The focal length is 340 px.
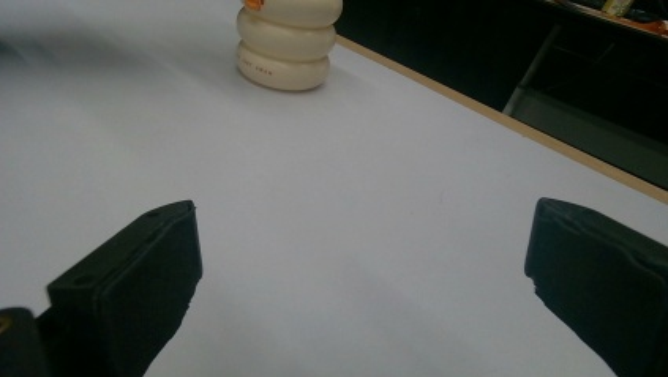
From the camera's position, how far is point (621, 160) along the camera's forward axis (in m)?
1.424

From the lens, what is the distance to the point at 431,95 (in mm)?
447

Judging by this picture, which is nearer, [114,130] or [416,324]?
[416,324]

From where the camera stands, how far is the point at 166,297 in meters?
0.076

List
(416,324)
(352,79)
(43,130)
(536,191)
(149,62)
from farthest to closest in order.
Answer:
(352,79), (149,62), (536,191), (43,130), (416,324)

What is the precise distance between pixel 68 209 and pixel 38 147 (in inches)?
2.60

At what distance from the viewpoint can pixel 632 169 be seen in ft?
4.644

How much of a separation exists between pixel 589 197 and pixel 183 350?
36.2cm

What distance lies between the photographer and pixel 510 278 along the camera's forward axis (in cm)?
22.5

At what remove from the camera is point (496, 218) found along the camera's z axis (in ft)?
0.889

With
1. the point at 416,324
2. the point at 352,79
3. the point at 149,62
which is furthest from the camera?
the point at 352,79

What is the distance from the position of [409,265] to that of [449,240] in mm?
43

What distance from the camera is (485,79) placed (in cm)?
168.1

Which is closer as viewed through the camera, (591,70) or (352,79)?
(352,79)

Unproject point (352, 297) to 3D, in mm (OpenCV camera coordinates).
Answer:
(10, 60, 188)

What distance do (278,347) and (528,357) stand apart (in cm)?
13.3

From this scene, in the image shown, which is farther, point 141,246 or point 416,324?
point 416,324

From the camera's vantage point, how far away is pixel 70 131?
242mm

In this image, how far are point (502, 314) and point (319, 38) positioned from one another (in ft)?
0.929

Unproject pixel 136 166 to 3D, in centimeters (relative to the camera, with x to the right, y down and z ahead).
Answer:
(-13.3, -1.5, 22.9)

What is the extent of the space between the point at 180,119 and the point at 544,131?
170.0 centimetres

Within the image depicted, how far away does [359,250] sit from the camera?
216mm

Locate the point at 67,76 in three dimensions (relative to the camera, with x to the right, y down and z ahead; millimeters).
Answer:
(-231, -97, 294)
